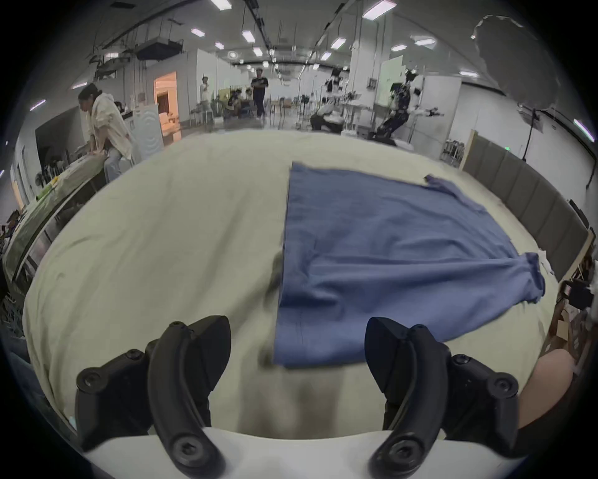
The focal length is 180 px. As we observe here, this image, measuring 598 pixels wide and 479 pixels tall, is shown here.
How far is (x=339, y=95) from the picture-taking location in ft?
9.30

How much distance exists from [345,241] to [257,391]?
0.560ft

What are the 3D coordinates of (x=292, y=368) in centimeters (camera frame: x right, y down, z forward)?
(-0.4, 8.9, 10.3)

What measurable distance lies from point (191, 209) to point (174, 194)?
8.4 centimetres

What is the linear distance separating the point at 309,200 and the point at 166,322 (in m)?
0.23

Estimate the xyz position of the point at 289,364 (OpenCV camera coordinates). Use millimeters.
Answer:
(-7, 87, 104)

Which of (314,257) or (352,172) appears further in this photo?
(352,172)

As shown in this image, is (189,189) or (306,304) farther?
(189,189)

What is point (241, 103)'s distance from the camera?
4838 millimetres

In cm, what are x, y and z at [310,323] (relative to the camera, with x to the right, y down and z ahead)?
(0.9, 6.5, 12.8)

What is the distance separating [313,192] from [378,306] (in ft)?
0.65

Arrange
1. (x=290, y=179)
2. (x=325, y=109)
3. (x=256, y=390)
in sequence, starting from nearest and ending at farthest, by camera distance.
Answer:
(x=256, y=390)
(x=290, y=179)
(x=325, y=109)

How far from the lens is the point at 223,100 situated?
15.499 ft

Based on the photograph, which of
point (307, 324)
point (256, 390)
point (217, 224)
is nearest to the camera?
point (256, 390)

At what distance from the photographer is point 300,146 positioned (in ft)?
1.74

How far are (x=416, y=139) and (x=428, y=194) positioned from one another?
11.376 ft

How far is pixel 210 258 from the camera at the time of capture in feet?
0.55

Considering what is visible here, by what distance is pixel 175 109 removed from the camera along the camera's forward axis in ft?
14.50

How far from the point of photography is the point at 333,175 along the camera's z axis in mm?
337

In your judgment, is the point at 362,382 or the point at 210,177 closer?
the point at 362,382

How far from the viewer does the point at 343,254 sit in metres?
0.18

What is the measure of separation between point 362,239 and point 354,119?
169.35 inches

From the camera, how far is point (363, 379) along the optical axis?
0.10m
